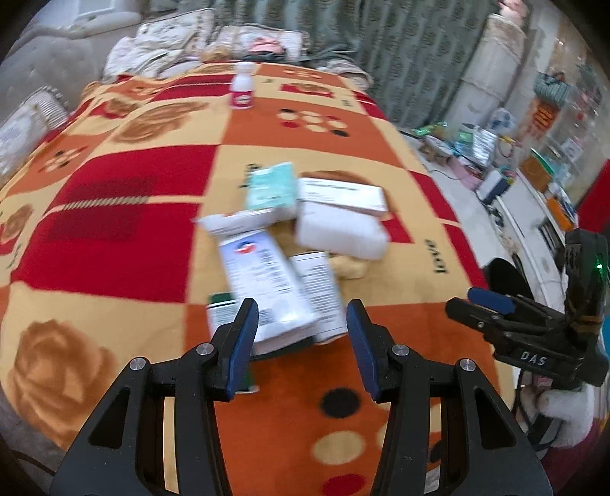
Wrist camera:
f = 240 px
Comparing how far the spot at (325, 351) and the spot at (387, 113) are from the camera, the nearer is the spot at (325, 351).
Comparing how far the spot at (192, 336) and the spot at (411, 144) are from the camera, the nearer is the spot at (192, 336).
Comparing how far the spot at (119, 226) and the spot at (352, 109) are from the camera, the nearer is the spot at (119, 226).
Looking through the camera, the spot at (438, 126) is about 164 cm away.
